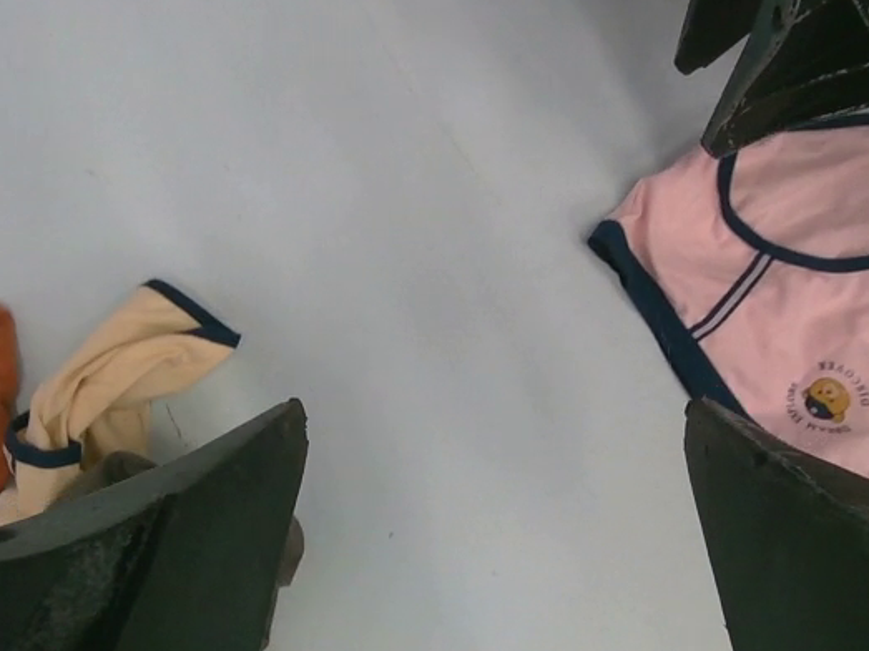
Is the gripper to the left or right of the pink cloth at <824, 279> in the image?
left

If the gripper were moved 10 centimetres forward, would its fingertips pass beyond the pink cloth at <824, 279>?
no

